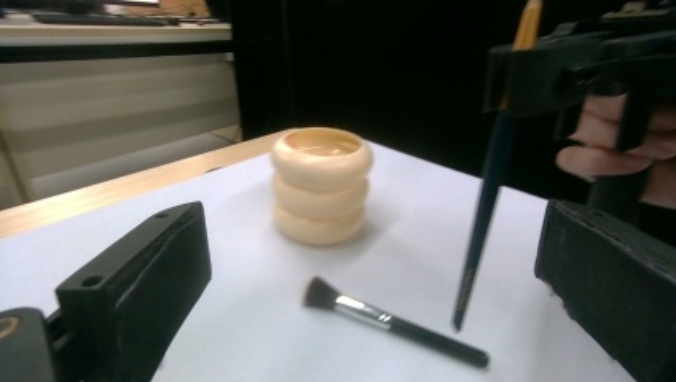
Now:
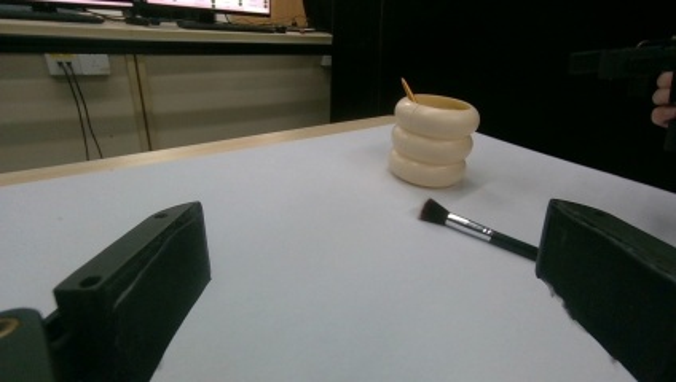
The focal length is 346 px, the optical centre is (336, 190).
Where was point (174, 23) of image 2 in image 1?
[29, 15]
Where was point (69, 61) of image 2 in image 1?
out of view
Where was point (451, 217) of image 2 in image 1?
[342, 301]
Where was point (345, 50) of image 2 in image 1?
[248, 46]
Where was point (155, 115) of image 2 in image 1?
[15, 133]
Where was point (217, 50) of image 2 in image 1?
[82, 53]
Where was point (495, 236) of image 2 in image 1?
[394, 324]
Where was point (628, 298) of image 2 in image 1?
on the gripper
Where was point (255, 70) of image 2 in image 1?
[146, 71]
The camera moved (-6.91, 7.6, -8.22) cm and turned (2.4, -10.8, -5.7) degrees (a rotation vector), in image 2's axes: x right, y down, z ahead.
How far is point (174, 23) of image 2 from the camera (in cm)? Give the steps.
Same point in image 1: (29, 15)
Lens distortion: small
Corrected for the turn = (29, 15) rotated by (-2.4, 10.8, 5.7) degrees = (149, 31)
Disparity in x = 149 - 174 = -25 px
Pixels from centre = 149 - 336 = -187 px
Depth = (focal length * move right - pixels from centre * move ahead) / disparity = (346 * (-6.91) - (-187) * (-8.22)) / (-25) = (-2390.86 - 1537.14) / (-25) = -3928 / (-25) = 157.1 cm
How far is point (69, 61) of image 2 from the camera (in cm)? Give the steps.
Same point in image 1: out of view, so can't triangulate
Estimated depth ≈ 116.4 cm
